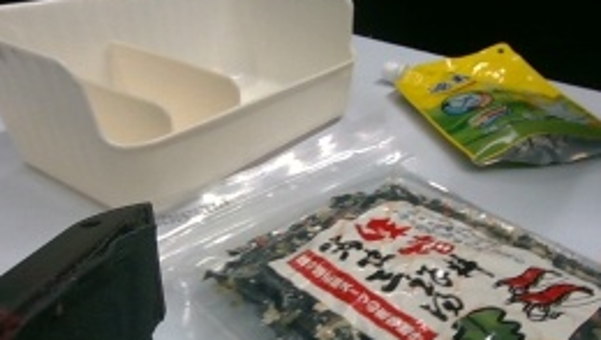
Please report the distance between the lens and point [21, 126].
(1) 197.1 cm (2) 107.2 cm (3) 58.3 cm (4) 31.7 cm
4

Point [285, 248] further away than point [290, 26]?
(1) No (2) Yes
1

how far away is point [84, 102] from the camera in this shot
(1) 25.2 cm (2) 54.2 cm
1

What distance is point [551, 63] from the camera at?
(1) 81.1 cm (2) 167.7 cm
1

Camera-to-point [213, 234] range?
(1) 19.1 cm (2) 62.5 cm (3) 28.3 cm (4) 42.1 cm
3

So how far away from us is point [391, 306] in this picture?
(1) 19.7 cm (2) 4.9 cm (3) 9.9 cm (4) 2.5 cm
1

